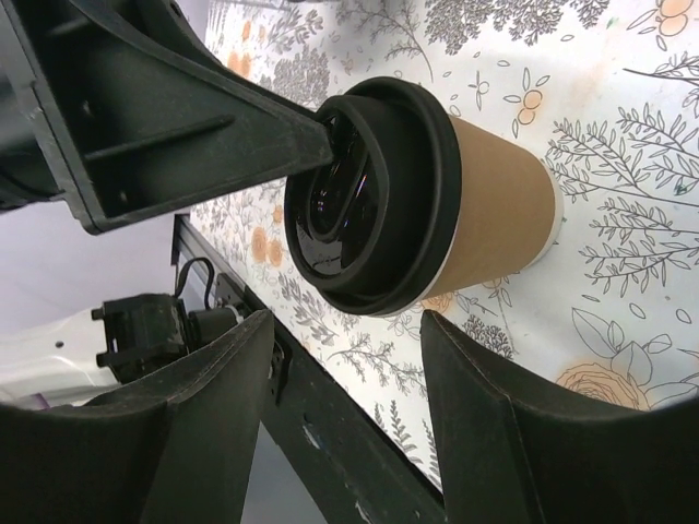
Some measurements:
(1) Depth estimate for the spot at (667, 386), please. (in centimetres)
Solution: The spot at (667, 386) sits about 16.7 cm away.
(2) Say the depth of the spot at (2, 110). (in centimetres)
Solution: 15.8 cm.
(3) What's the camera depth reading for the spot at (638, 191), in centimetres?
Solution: The depth is 17.2 cm.
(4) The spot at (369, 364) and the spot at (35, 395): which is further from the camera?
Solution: That's the spot at (35, 395).
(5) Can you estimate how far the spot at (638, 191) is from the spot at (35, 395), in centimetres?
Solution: Approximately 47.2 cm.
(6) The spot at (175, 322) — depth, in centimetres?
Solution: About 43.0 cm from the camera.
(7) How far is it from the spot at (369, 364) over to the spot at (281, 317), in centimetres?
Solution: Roughly 14.3 cm in a straight line.
